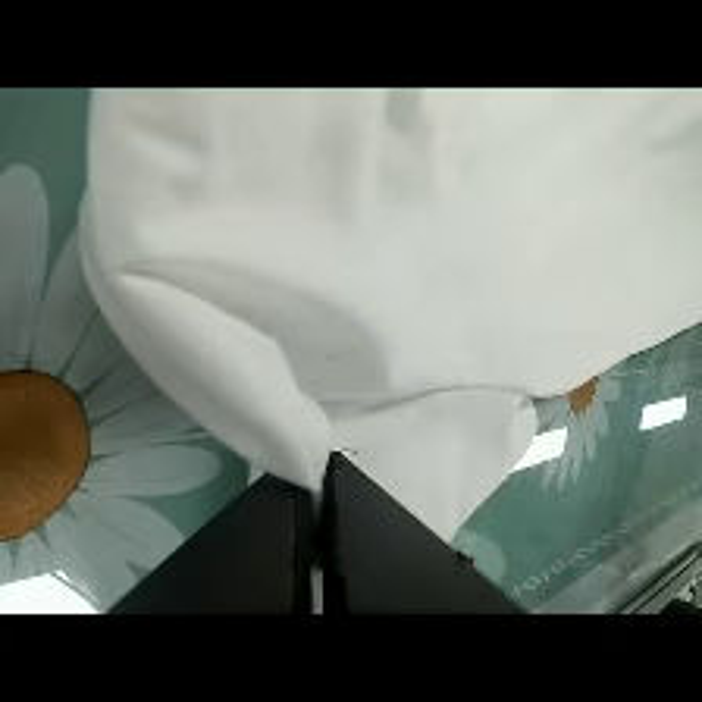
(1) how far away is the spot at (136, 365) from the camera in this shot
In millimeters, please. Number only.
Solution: 178
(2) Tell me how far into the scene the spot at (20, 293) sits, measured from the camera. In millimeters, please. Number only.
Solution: 154
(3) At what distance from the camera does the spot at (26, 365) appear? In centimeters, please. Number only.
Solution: 15.8
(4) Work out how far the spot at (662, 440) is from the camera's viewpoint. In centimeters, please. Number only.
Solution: 52.5
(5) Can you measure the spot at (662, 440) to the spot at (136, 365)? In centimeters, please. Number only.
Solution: 44.9
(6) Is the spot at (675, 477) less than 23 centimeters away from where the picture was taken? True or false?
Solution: false
